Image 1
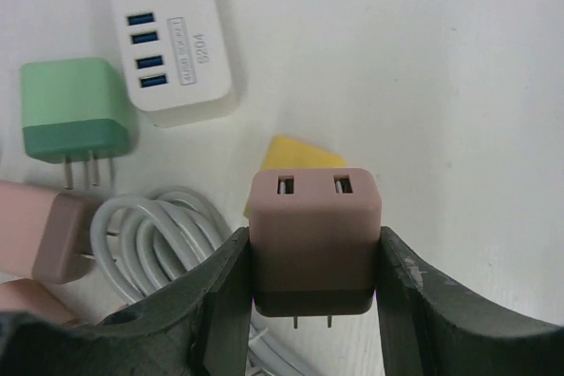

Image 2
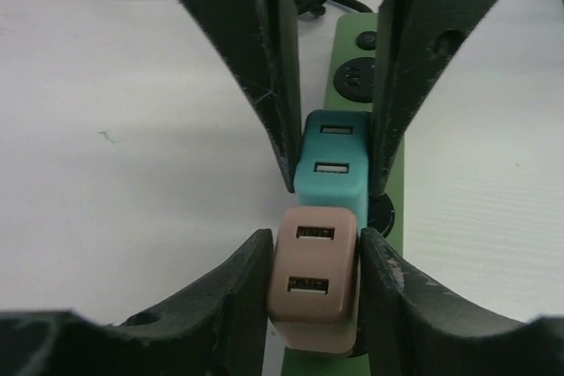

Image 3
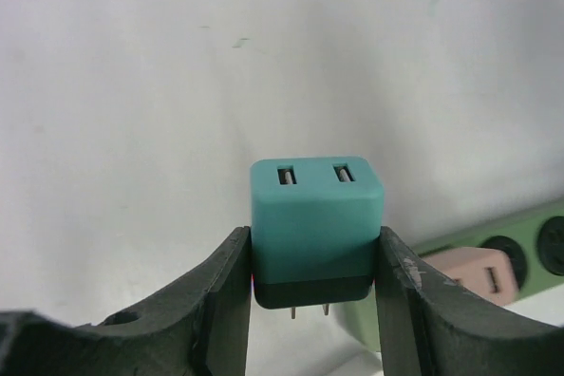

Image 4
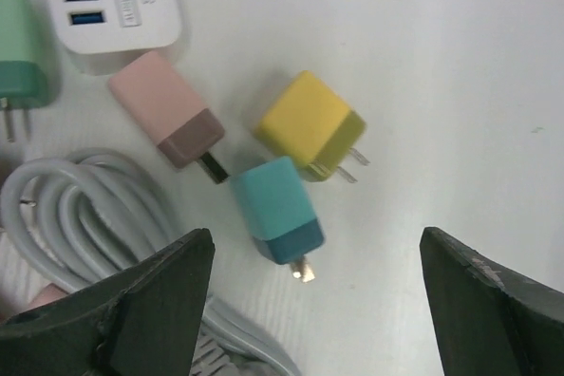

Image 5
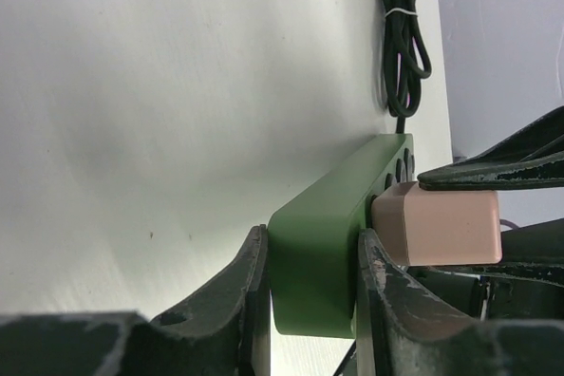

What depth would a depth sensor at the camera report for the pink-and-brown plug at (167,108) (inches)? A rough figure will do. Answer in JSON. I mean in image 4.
{"answer_in": 7}
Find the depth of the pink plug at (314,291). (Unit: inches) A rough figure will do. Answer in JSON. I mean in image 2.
{"answer_in": 5}
